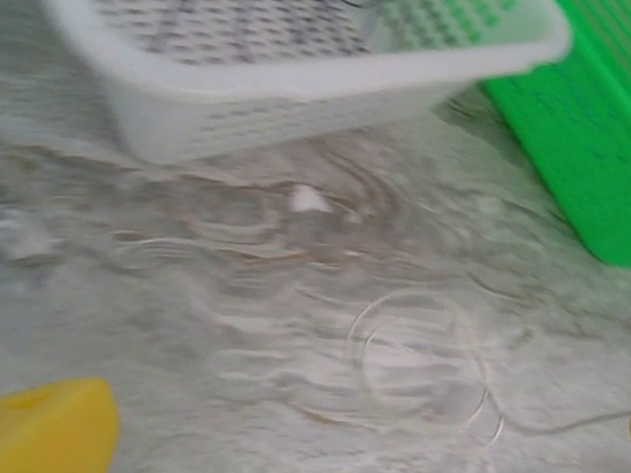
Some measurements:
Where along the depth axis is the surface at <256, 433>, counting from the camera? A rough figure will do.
9 inches
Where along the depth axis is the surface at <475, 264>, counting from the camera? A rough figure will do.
13 inches
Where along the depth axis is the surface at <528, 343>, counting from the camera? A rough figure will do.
12 inches
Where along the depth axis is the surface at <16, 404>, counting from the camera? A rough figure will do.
3 inches
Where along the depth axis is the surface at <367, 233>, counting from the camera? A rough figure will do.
12 inches
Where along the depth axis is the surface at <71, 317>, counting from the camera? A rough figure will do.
9 inches
